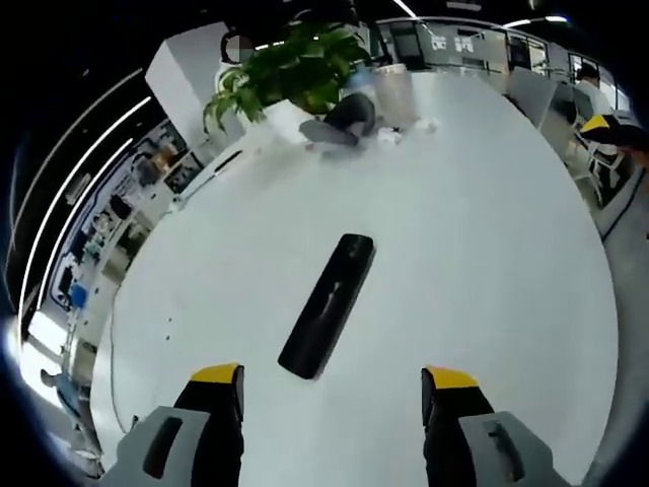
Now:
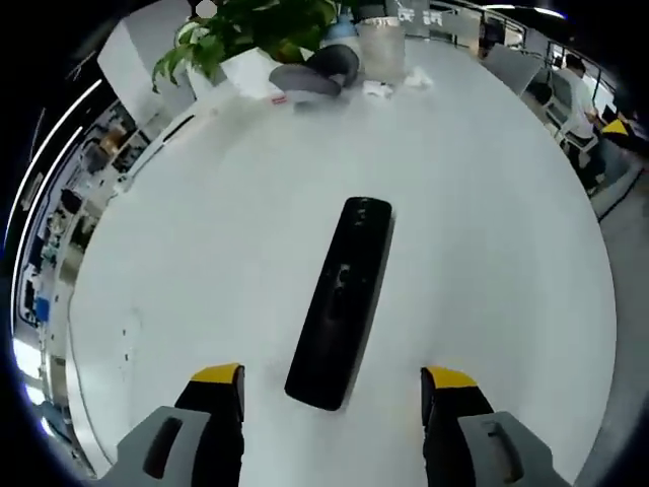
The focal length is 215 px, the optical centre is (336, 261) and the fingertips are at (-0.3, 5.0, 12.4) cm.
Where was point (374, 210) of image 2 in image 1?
[361, 244]
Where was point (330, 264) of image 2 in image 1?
[323, 284]
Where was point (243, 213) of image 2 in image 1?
[273, 240]
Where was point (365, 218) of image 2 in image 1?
[356, 251]
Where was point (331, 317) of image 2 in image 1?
[323, 316]
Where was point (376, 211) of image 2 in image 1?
[362, 245]
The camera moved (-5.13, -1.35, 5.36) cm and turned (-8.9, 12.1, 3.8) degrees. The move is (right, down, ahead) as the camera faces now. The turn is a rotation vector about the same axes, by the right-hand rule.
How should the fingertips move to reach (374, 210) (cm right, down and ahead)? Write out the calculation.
Match in image 1: (361, 244)
Lens distortion: small
With the camera's turn undone = (361, 244) rotated by (8.9, -12.1, -3.8) degrees = (313, 210)
Parallax in x = 313 − 374 = -61 px
Pixels from centre = 313 − 336 = -23 px
Depth = (focal length × move right − pixels from centre × move ahead) ÷ parallax = (215 × (-5.13) − (-23) × 5.36) ÷ (-61) = (-1102.95 − (-123.28)) ÷ (-61) = -979.67 ÷ (-61) = 16.1 cm
Right of the camera ≈ 3.0 cm
Down from the camera ≈ -3.9 cm
Offset = (right, down, depth) − fingertips = (3.0, -3.9, 16.1) − (-0.3, 5.0, 12.4) = (3.3, -8.9, 3.7) cm
Between the fingers? no
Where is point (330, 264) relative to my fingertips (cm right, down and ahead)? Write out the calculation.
Match in image 1: (323, 284)
Lens distortion: small
With the camera's turn undone = (323, 284) rotated by (8.9, -12.1, -3.8) degrees = (277, 253)
Parallax in x = 277 − 330 = -53 px
Pixels from centre = 277 − 336 = -59 px
Depth = (focal length × move right − pixels from centre × move ahead) ÷ parallax = (215 × (-5.13) − (-59) × 5.36) ÷ (-53) = (-1102.95 − (-316.24)) ÷ (-53) = -786.71 ÷ (-53) = 14.8 cm
Right of the camera = (x − centre x) × depth ÷ focal length = (330 − 336) × 14.8 ÷ 215 = -0.4 cm
Down from the camera = (y − centre y) × depth ÷ focal length = (264 − 261) × 14.8 ÷ 215 = 0.2 cm
Offset = (right, down, depth) − fingertips = (-0.4, 0.2, 14.8) − (-0.3, 5.0, 12.4) = (-0.1, -4.8, 2.4) cm
Between the fingers? no
